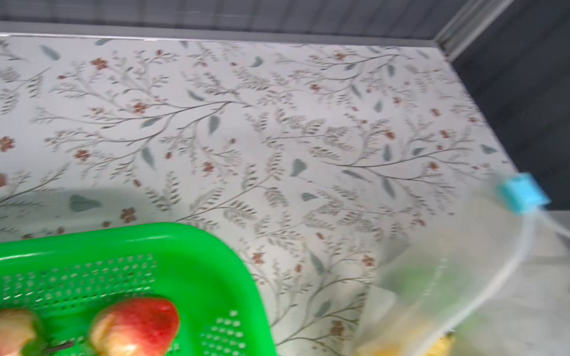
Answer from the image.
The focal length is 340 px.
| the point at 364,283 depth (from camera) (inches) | 15.8 |
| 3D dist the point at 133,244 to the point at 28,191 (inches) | 6.3 |
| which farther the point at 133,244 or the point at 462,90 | point at 462,90 |
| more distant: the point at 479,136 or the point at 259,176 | point at 479,136 |
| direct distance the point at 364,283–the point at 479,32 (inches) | 21.9 |
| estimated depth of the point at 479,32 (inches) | 29.2 |
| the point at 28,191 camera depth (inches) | 11.3 |
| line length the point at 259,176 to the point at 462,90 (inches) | 17.5 |
